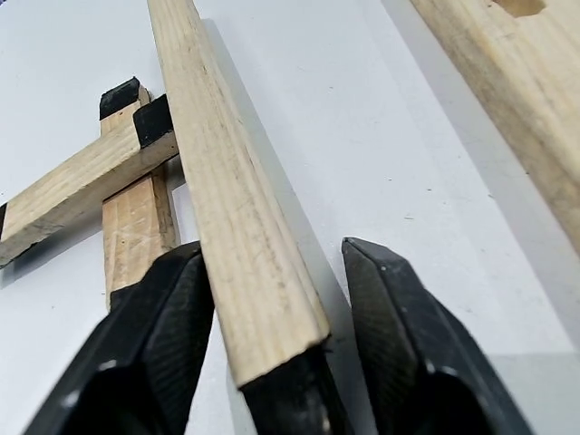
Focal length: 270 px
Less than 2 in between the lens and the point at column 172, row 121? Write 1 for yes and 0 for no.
0
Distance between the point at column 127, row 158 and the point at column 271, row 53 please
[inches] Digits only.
4
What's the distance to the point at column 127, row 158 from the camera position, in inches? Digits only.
5
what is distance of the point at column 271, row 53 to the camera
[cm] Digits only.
15
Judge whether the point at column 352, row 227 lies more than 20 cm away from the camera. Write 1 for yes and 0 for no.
0
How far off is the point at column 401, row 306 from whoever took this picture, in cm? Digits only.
6
